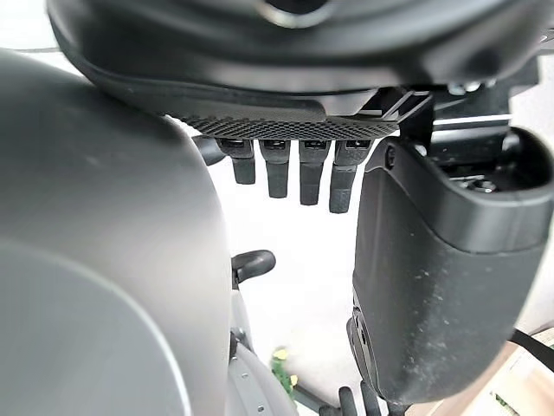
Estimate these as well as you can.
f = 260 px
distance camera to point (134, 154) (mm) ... 71
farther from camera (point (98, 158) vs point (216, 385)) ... point (216, 385)
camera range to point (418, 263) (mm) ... 60
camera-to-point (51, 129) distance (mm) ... 61
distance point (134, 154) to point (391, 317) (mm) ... 85
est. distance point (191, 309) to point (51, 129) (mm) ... 56
